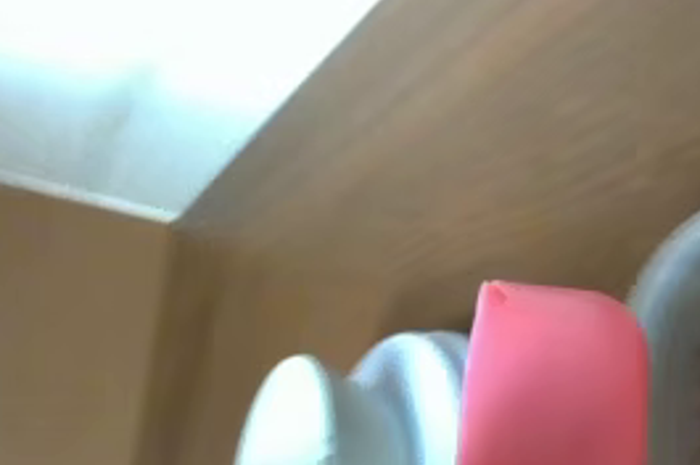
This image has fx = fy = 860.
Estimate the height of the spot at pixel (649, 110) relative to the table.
0.0 cm
